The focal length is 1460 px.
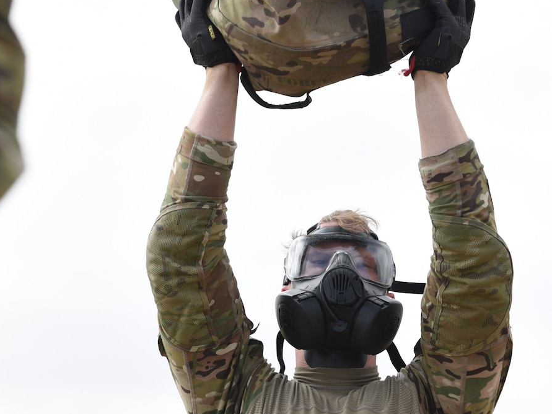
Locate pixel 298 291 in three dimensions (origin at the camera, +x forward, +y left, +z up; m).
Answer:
(5.57, -0.09, -0.32)

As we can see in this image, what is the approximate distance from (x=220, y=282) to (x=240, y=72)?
2.60 feet

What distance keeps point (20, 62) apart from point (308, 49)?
2.09 metres

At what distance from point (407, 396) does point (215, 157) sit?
1.13 m

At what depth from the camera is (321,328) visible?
18.0 feet

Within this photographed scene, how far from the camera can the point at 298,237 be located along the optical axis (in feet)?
19.5

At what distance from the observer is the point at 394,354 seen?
19.1 feet

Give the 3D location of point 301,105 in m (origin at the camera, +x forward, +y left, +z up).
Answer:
(5.57, -0.10, 0.39)

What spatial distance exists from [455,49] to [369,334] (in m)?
1.10

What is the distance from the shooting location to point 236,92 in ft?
17.9

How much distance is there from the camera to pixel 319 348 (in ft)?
18.3

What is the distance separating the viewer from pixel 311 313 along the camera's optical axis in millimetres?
5489

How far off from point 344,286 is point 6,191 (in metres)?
2.56

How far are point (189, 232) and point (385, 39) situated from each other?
969 mm

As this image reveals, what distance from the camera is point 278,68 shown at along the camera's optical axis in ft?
17.1

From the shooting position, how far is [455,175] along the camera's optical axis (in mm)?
5096

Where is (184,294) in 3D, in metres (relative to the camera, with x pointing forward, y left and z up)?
(5.28, 0.33, -0.32)

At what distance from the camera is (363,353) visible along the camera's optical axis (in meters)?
5.60
